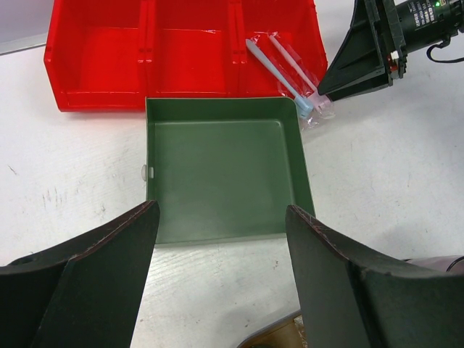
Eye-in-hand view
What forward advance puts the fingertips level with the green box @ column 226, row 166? 18.8 cm
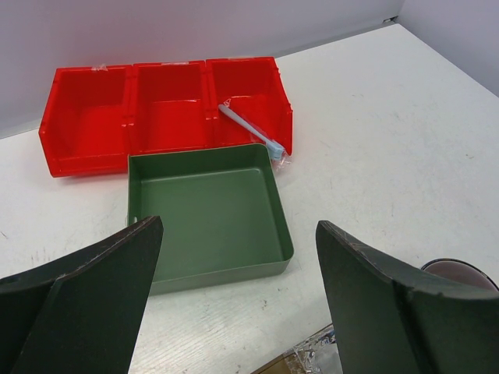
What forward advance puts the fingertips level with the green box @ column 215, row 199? 20.2 cm
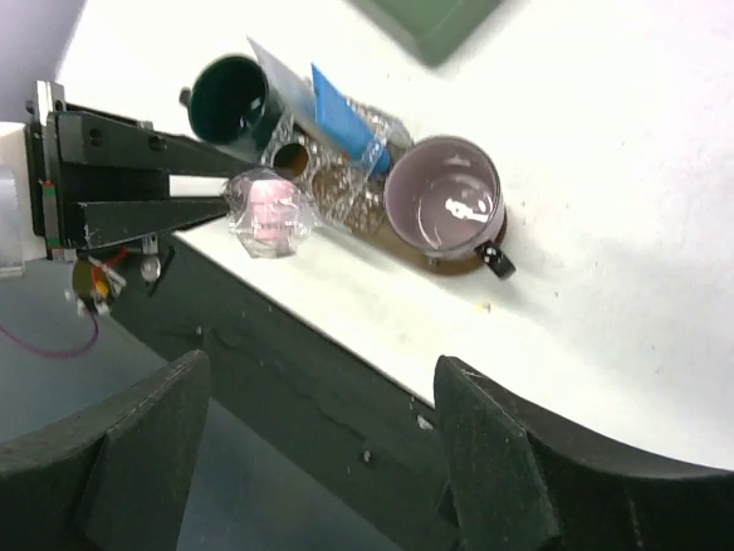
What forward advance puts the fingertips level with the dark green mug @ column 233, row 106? 40.7 cm
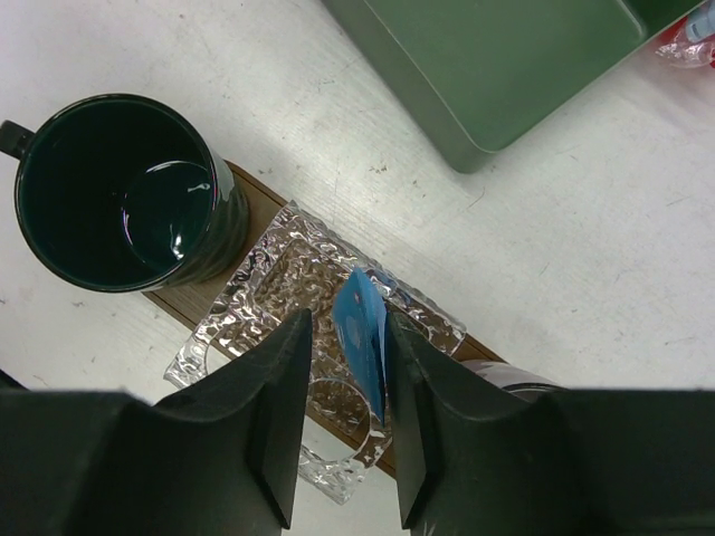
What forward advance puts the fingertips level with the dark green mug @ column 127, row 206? 11.9 cm
